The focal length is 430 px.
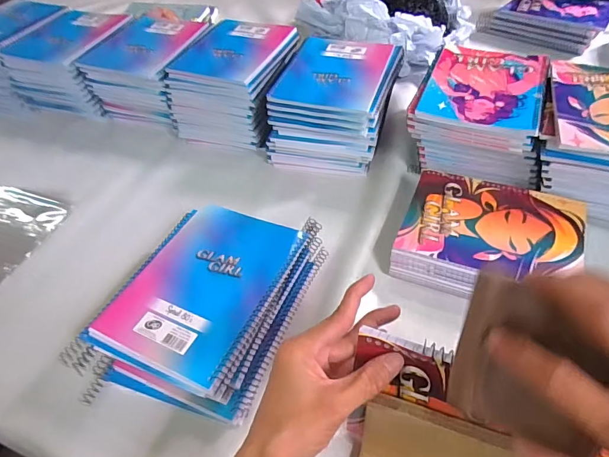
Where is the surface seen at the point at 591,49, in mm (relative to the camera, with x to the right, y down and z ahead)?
(594, -370, 886)

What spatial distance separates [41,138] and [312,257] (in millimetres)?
612

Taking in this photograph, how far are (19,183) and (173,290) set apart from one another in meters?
0.46

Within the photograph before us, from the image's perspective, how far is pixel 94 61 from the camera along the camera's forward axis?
0.74 metres

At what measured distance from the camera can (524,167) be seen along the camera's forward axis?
569 mm

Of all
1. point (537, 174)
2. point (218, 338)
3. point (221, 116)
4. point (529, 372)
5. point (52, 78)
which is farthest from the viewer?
point (52, 78)

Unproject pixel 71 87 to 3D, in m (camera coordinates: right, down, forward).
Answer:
(-0.419, -0.253, 0.770)

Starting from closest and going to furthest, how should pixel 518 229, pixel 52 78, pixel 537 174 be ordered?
1. pixel 518 229
2. pixel 537 174
3. pixel 52 78

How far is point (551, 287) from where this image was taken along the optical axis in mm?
212

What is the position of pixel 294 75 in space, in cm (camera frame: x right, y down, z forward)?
(-1.5, -23.2, 64.9)

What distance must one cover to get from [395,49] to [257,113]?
24.9cm

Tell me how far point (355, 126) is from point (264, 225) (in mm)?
207

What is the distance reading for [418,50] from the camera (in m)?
0.84

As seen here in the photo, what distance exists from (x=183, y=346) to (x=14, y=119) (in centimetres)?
70.4

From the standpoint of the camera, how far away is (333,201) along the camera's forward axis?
2.074ft

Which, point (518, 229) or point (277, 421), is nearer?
point (277, 421)

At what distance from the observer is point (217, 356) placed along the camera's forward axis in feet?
1.29

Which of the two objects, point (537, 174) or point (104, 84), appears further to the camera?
point (104, 84)

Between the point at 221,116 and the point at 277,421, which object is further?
the point at 221,116

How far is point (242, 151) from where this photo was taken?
2.372ft

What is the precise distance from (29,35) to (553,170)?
928 millimetres

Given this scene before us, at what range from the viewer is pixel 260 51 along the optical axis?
72.2cm

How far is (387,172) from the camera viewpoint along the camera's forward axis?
2.148 ft
